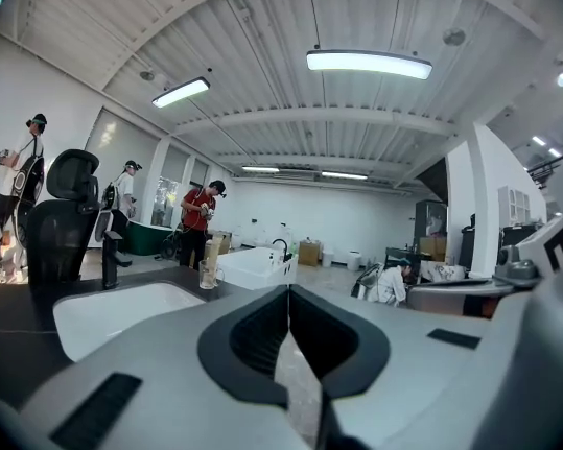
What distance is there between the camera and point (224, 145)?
3.835m

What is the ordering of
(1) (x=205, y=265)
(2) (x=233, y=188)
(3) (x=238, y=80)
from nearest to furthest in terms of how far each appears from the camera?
(1) (x=205, y=265) → (3) (x=238, y=80) → (2) (x=233, y=188)

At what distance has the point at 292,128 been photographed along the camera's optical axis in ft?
8.927

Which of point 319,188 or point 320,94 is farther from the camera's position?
point 319,188

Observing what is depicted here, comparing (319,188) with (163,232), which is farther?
(319,188)

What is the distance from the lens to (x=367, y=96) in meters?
1.563

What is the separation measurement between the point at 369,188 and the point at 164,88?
5.379m

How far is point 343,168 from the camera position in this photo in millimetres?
4126

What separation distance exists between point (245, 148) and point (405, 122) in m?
3.631

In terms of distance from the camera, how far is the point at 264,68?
1.399m

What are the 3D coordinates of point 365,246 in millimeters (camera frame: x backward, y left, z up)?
(-4501, -2558, -715)

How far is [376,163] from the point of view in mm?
3128

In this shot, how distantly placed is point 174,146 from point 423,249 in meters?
6.051

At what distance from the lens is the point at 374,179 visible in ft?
13.525

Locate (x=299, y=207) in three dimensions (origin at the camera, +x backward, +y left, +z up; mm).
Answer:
(-4947, -562, 561)

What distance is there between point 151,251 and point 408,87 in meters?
4.955

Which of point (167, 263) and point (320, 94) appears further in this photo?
point (167, 263)

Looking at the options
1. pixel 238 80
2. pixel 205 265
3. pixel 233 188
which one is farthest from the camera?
pixel 233 188

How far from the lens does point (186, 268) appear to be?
0.755 m

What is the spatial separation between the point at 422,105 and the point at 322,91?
4.808ft

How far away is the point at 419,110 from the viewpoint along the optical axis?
56.74 inches

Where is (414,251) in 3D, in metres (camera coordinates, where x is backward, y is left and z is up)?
(-2.684, -2.742, -0.607)

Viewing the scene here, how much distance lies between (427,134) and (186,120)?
15.678ft
